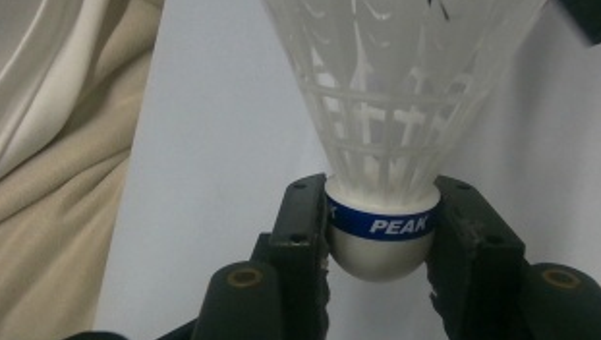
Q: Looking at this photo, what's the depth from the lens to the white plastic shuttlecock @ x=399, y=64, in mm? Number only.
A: 57
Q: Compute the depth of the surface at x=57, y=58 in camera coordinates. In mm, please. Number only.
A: 202
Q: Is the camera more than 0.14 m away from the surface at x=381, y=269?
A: No.
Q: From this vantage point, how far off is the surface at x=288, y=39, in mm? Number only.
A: 63
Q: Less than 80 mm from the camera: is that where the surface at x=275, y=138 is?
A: No.
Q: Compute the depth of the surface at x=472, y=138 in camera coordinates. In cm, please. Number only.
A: 16.1
